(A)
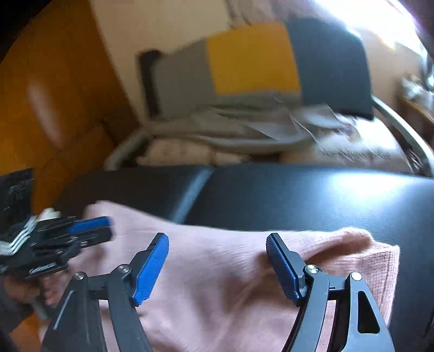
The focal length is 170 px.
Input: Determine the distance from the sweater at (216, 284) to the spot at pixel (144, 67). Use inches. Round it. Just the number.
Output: 49
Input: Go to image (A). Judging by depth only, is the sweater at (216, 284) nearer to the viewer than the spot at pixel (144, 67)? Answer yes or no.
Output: yes
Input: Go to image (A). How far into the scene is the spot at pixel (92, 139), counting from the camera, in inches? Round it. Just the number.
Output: 38
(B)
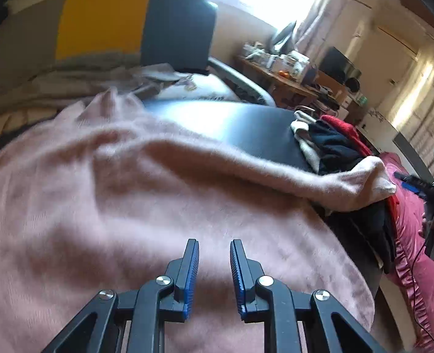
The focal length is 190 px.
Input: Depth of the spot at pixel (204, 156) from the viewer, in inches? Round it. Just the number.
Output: 9
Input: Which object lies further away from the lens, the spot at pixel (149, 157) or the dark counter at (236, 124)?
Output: dark counter at (236, 124)
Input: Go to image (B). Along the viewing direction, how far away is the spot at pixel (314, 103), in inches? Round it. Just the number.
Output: 59
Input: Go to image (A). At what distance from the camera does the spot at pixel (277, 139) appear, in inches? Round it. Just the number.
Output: 18
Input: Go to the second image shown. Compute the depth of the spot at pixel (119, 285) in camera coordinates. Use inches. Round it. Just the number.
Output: 5
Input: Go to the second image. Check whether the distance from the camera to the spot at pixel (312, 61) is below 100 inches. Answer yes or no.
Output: yes
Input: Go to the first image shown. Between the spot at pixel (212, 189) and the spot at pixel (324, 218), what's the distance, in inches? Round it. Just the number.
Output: 7
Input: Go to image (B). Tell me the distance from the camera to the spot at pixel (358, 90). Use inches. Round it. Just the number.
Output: 71
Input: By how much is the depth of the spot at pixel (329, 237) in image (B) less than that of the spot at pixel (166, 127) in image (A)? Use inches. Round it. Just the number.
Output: 20
